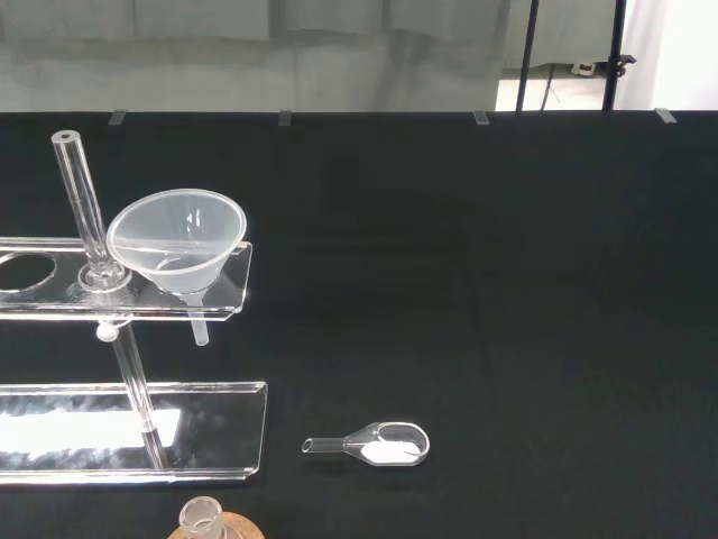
need distance the spot at x=86, y=428 to the spot at x=604, y=44
Answer in centimetres.
It comes to 121.4 centimetres.
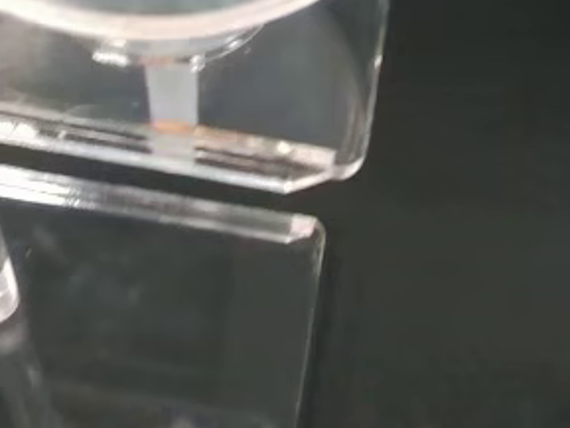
need distance the spot at x=137, y=221 to the spot at x=28, y=215
Answer in centimetres.
It comes to 3.5 centimetres.
